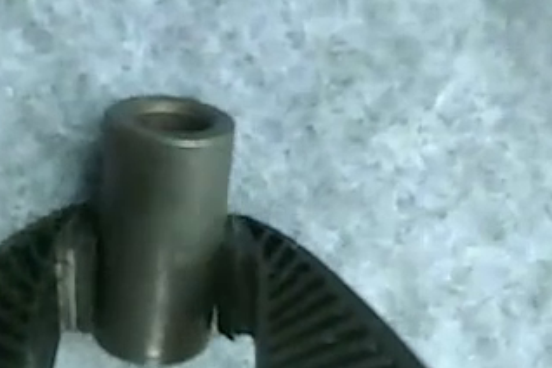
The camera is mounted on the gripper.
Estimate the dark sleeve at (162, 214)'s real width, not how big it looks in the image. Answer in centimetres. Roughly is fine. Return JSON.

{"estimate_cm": 2}

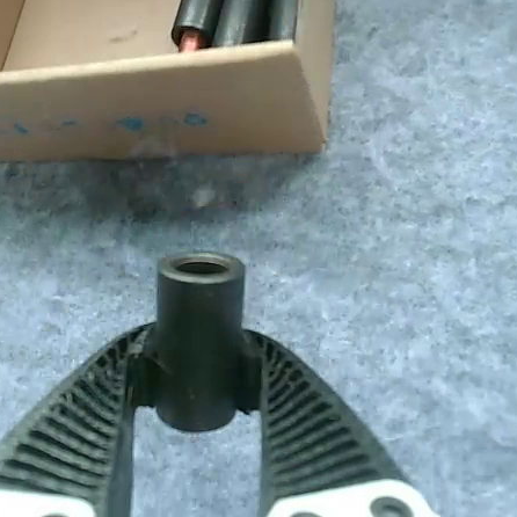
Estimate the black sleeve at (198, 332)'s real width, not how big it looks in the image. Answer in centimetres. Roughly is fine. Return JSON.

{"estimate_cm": 2}

